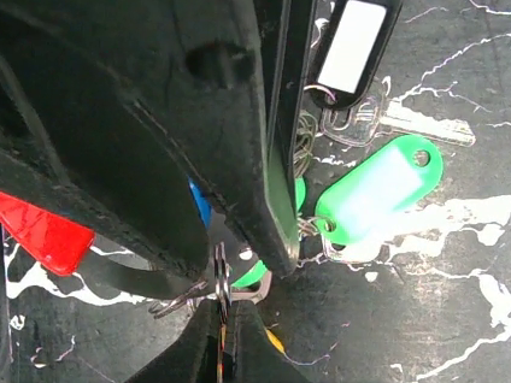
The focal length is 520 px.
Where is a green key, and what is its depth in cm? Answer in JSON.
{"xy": [397, 176], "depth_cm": 18.1}
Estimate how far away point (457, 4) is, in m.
0.174
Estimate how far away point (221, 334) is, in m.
0.114
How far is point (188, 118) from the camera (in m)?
0.072
